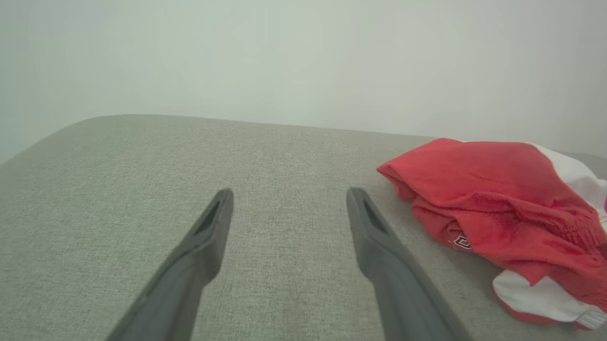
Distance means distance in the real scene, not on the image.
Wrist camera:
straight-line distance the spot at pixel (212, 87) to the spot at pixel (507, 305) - 62.3 cm
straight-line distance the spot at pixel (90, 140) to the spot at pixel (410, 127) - 65.0 cm
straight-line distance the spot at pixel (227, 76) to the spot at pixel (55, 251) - 49.5 cm
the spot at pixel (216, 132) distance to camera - 41.8 cm
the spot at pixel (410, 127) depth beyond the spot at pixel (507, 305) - 48.4 cm
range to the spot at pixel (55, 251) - 20.4 cm
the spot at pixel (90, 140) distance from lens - 37.2 cm
